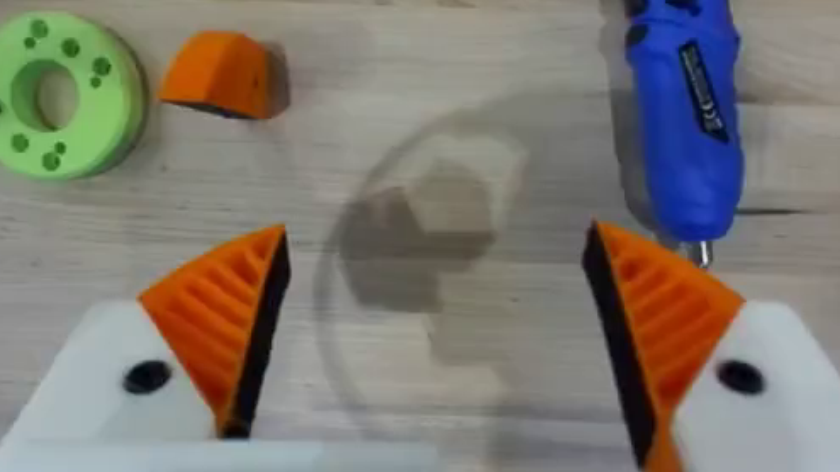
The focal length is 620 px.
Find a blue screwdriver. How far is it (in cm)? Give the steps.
Location: (677, 68)
Endpoints: (633, 85), (734, 73)
Size in pixels = √((734 - 633)² + (85 - 73)²) = 102 px
Real size ≈ 4.7 cm
Distance from the camera = focal length · real size / size in pixels = 620 · 4.7 / 102 = 28.6 cm
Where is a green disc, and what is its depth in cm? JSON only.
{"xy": [56, 94], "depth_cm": 34.6}
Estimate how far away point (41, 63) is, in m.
0.332
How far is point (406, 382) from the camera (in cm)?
35.2
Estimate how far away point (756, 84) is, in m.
0.335
